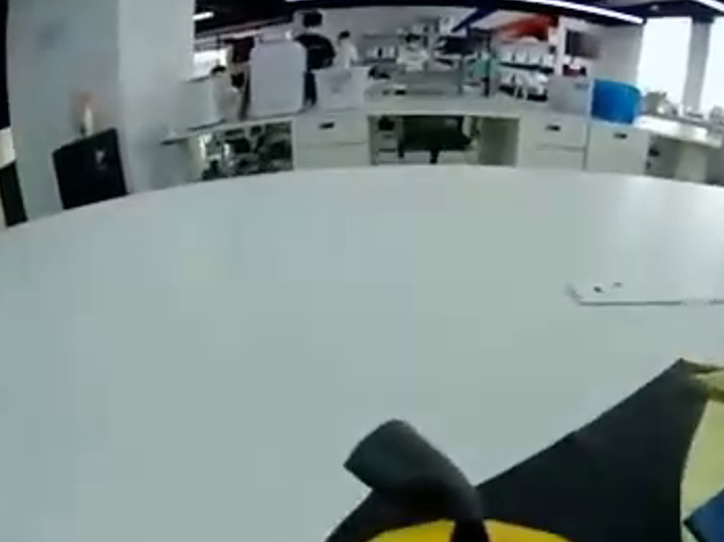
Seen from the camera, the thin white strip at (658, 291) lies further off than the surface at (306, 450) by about 15.0 cm.
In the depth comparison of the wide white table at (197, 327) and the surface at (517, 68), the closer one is the wide white table at (197, 327).
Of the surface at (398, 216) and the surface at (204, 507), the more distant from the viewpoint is the surface at (398, 216).
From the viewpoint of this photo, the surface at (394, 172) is 93.5 cm away.
